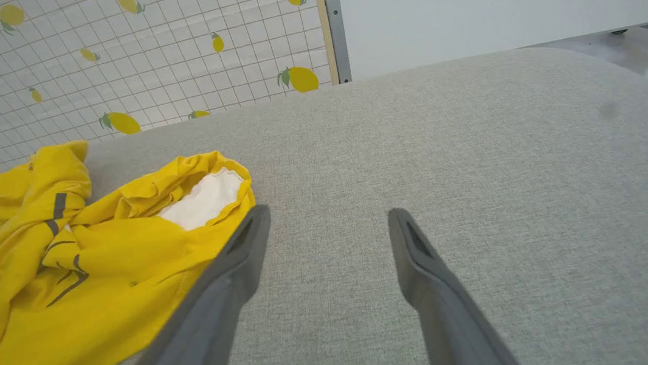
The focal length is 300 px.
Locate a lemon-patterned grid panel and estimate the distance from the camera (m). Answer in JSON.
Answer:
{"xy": [111, 43], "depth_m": 0.782}

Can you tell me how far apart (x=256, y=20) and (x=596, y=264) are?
0.84 metres

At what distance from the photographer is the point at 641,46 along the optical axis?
1.08 metres

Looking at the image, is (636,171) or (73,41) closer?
(636,171)

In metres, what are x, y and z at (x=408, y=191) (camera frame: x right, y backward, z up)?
(0.060, -0.212, -0.007)

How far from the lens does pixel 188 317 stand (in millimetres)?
62

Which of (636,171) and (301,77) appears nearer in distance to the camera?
(636,171)

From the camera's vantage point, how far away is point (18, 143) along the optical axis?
93.4 cm

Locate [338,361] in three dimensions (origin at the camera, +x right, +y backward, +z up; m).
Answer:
(0.007, -0.141, -0.086)

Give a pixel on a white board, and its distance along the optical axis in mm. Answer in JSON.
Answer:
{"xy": [476, 6], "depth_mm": 934}

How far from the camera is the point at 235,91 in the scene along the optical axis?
89.2 cm

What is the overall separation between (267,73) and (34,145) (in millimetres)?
819

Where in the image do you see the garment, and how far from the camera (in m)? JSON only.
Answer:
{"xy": [50, 274], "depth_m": 0.203}

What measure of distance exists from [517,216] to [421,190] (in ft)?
0.20

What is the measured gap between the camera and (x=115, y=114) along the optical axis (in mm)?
905

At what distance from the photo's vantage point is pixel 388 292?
16.1cm

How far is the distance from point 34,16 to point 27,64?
145 mm

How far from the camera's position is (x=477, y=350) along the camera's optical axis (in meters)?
0.06

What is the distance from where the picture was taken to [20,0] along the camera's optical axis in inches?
27.46

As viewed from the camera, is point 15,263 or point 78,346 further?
point 15,263
